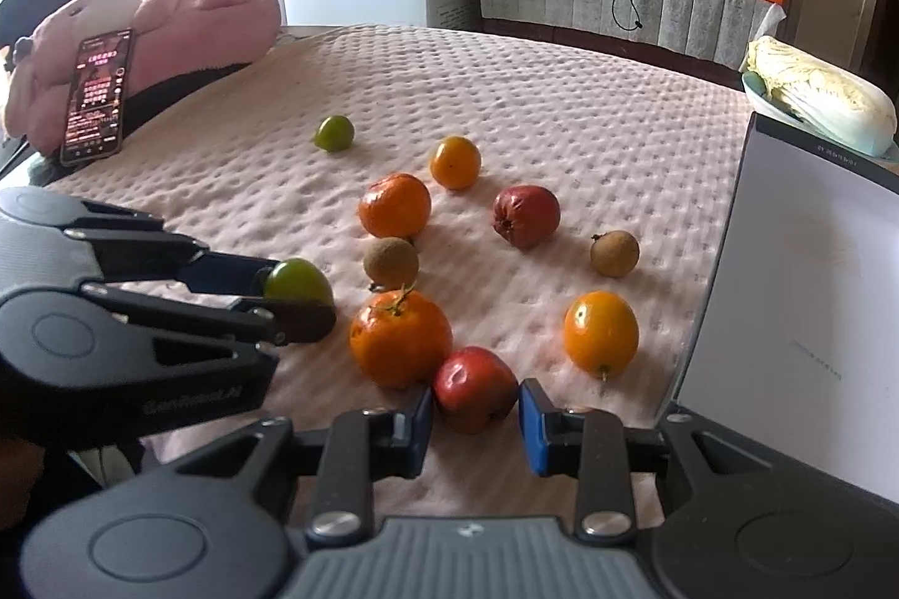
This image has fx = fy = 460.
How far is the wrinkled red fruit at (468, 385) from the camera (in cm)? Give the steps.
Real size ≈ 2.6 cm
Edge pixels: (445, 362), (502, 419)
Size in pixels = √((502 - 445)² + (419 - 362)²) = 81 px
Depth = focal length · real size / size in pixels = 460 · 2.6 / 81 = 14.8 cm
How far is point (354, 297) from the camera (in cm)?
22.2
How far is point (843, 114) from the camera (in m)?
0.322
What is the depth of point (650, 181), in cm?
30.0
